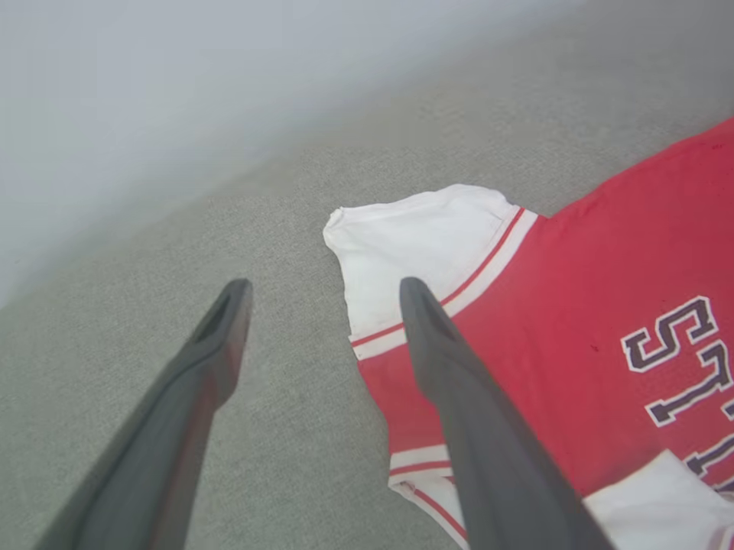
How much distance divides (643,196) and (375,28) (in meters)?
0.40

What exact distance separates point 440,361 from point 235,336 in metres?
0.05

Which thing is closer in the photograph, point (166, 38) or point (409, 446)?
point (409, 446)

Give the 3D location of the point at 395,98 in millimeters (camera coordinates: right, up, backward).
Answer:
(31, 194, -406)

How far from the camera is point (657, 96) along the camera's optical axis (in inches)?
13.88

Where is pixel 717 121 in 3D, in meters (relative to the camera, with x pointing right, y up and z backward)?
(0.310, 0.136, -0.332)

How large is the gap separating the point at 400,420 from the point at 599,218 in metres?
0.21

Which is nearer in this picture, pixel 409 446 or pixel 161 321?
pixel 409 446

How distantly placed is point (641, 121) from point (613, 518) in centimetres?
32.0

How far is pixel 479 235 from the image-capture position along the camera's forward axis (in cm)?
28.9

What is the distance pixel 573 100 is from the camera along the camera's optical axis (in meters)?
0.36

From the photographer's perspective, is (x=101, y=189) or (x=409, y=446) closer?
(x=409, y=446)

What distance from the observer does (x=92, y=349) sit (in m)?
0.30

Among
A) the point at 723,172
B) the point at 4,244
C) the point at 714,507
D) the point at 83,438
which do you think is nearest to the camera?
the point at 714,507

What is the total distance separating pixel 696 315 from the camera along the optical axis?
255 mm

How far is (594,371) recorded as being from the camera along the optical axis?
24.6 centimetres

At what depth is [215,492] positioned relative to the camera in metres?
0.24

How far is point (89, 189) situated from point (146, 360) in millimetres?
327

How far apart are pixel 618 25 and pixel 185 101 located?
20.43 inches

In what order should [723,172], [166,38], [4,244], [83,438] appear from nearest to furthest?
[83,438], [723,172], [166,38], [4,244]

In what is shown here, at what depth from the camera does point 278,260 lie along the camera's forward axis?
0.31 meters

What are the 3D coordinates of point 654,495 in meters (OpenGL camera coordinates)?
(0.150, -0.116, -0.201)

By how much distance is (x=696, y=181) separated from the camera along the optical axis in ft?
0.99
